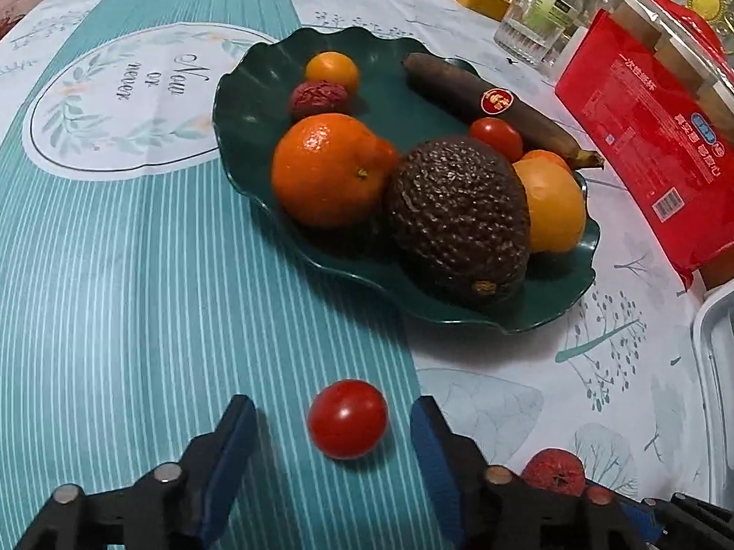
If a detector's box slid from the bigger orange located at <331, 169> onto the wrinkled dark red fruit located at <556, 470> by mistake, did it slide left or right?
right

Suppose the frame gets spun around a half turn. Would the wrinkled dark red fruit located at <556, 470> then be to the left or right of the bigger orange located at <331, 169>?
left

